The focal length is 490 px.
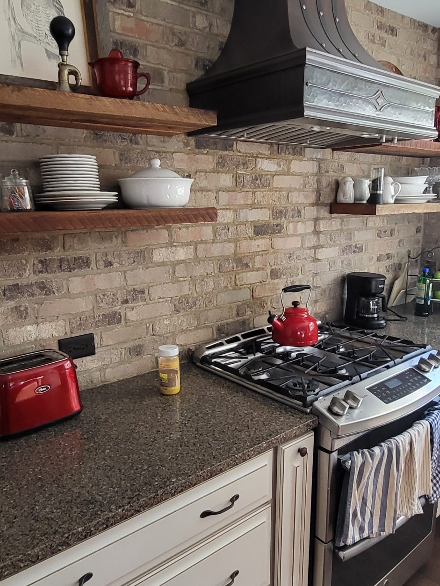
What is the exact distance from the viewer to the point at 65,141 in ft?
4.92

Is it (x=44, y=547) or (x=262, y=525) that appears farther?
(x=262, y=525)

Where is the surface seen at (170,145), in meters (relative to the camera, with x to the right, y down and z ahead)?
(-0.18, -0.52, 1.75)

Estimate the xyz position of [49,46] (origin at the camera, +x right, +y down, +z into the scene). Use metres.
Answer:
(-0.49, -0.71, 1.43)

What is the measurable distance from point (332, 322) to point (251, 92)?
1.30m

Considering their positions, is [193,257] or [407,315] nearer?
[193,257]

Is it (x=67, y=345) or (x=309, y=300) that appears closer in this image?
(x=67, y=345)

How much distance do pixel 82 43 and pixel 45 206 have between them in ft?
1.76

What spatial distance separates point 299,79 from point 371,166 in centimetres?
135

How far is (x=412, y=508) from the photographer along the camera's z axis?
160 centimetres

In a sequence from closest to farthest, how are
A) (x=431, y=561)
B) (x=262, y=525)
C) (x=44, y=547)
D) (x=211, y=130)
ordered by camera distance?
1. (x=44, y=547)
2. (x=262, y=525)
3. (x=211, y=130)
4. (x=431, y=561)

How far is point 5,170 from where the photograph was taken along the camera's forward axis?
1403 mm

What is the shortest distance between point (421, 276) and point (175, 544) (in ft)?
6.90

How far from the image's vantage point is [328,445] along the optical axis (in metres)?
1.42

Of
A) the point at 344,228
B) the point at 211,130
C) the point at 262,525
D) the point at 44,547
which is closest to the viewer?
the point at 44,547

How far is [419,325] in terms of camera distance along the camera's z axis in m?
2.44

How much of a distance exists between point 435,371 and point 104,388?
3.93ft

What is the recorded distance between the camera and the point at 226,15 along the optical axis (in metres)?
1.86

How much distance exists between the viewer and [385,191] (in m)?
2.32

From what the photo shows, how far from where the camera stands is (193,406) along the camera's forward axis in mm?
1508

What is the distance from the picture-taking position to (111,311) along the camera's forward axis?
65.7 inches

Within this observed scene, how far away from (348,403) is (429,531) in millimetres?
968

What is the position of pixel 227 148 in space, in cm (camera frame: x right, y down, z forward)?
(3, -57, 195)
